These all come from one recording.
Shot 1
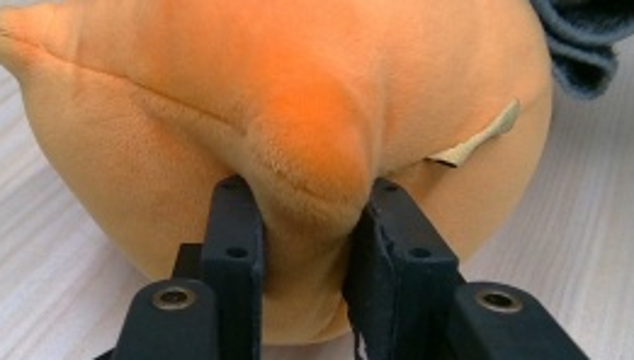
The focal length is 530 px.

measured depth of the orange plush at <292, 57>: 8.9 centimeters.
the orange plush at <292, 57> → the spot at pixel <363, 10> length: 2.8 centimeters.
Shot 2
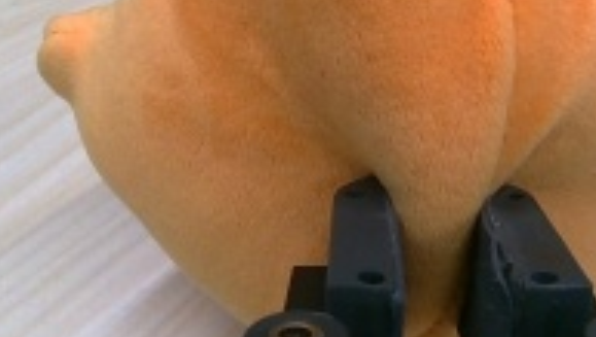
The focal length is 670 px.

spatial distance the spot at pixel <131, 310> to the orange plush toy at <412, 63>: 10.9 centimeters.
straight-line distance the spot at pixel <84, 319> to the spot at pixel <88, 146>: 5.7 centimeters.
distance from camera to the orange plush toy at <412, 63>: 10.4 centimeters.
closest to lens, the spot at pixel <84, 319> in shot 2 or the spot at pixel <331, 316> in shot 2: The spot at pixel <331, 316> in shot 2.
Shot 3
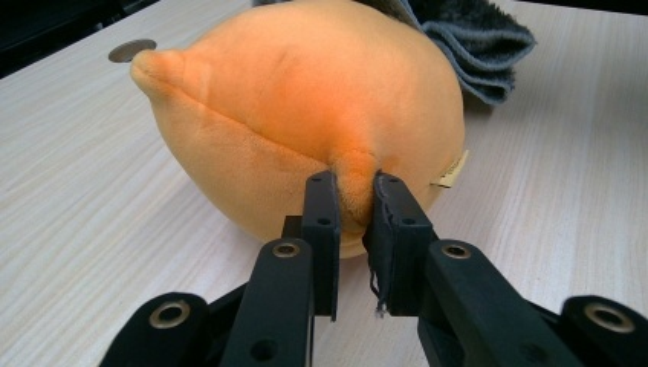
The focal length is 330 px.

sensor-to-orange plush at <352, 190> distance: 9.6 centimeters.
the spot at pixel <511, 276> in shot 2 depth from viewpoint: 7.6 centimeters.
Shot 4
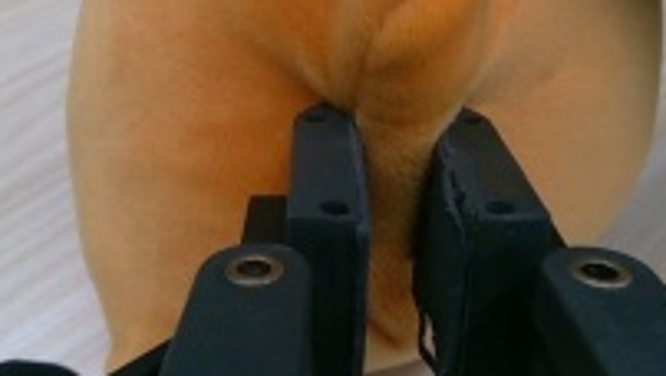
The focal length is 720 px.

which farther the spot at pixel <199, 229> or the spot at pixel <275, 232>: The spot at pixel <199, 229>.
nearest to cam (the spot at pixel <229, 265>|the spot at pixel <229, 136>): The spot at pixel <229, 265>.
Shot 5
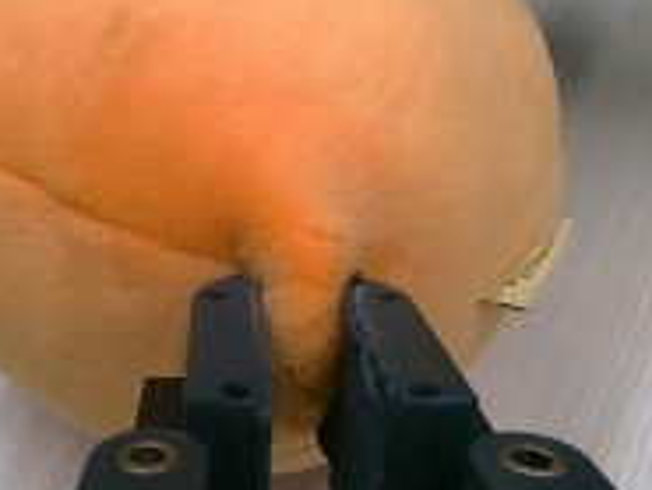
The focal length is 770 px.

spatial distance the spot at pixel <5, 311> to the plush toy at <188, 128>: 3.8 centimeters.
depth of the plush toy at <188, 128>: 10.9 centimeters.
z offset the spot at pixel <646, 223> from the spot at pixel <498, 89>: 10.0 centimeters.
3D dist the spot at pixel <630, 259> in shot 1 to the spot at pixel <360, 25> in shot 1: 14.6 centimeters.
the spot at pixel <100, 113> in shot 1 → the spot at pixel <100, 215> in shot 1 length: 3.0 centimeters.
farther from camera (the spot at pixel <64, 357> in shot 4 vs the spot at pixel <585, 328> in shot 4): The spot at pixel <64, 357> in shot 4.
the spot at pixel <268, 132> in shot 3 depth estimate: 11.7 centimeters.
